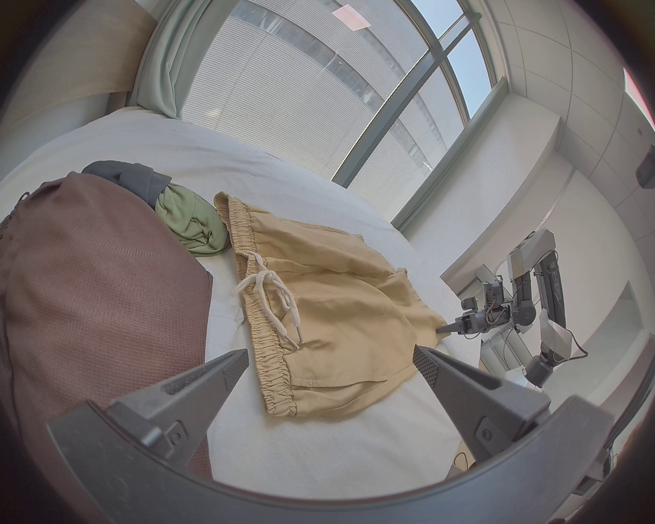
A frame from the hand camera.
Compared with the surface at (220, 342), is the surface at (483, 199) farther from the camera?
Yes
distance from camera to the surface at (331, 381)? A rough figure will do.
~17 cm
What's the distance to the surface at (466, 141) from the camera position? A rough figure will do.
~139 cm
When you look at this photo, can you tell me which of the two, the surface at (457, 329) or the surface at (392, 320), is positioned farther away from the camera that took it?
The surface at (457, 329)
